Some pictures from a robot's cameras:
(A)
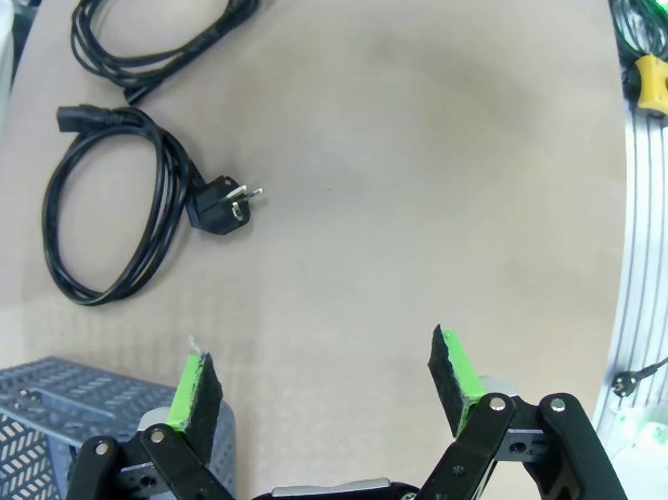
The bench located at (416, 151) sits 28 cm from the camera.
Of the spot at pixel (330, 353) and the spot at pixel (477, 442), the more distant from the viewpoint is the spot at pixel (330, 353).
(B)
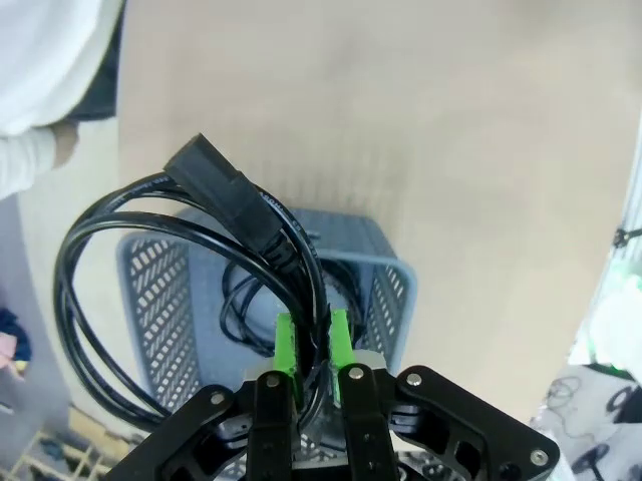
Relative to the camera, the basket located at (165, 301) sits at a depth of 33 cm.
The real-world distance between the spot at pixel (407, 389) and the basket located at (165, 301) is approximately 29 cm.
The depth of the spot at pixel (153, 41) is 30 cm.
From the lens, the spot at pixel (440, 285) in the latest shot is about 39 cm away.
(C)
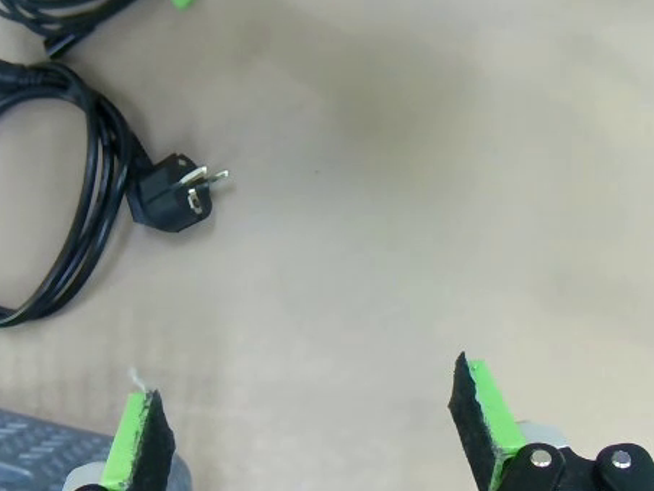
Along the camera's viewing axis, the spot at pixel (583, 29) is 28 cm out.
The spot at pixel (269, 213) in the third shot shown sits 28 cm from the camera.
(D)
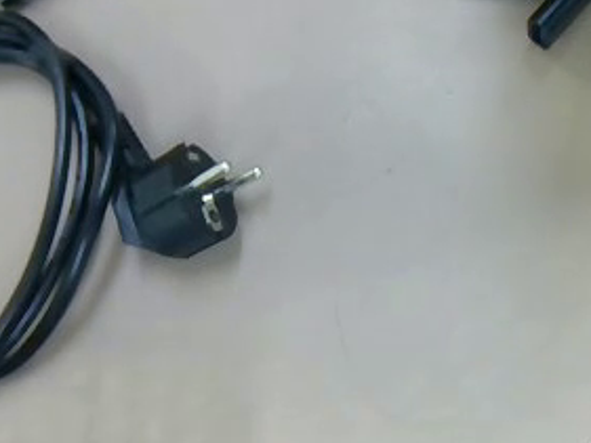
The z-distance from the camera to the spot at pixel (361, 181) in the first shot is 28 cm.
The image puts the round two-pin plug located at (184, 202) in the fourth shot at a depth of 26 cm.
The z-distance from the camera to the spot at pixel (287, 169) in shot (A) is 28 cm.
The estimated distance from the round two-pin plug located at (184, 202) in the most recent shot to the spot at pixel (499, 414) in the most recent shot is 14 cm.
